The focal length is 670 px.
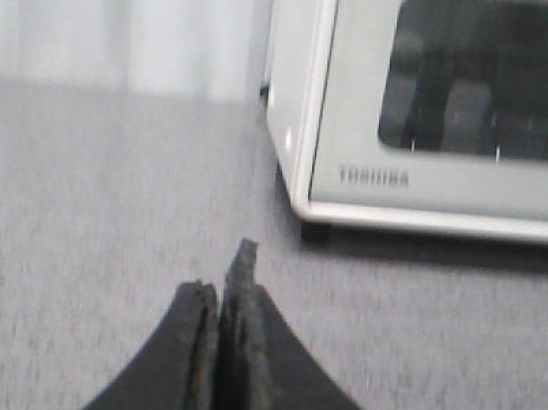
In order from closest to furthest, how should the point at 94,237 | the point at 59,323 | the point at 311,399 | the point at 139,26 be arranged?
the point at 311,399 → the point at 59,323 → the point at 94,237 → the point at 139,26

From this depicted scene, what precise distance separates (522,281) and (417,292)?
0.241ft

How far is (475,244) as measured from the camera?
1.473ft

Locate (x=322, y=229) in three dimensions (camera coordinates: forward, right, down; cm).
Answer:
(41.1, 2.9, 1.5)

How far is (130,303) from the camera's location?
0.329 meters

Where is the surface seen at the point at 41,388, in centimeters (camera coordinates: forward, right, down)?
(26.0, -9.1, 7.2)

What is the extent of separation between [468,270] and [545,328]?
2.54 inches

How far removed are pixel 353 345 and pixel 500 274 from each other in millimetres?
139

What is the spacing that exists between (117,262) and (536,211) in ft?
0.794

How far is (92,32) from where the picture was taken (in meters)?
0.746

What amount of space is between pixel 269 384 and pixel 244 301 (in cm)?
2.7

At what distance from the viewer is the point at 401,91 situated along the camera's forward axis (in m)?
0.377

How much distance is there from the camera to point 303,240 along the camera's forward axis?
0.419m

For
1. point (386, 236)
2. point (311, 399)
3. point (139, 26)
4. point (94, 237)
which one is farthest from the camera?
point (139, 26)

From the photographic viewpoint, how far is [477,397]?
0.293 meters

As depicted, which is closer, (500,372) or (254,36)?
(500,372)

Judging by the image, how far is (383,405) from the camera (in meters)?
0.279

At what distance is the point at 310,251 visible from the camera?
41.1 centimetres

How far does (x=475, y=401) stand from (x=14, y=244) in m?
0.251

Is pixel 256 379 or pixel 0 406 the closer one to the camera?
pixel 256 379

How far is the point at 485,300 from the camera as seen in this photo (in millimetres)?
380

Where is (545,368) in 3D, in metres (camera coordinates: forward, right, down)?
(0.321, 0.124, 0.075)

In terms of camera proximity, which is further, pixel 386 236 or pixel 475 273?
pixel 386 236
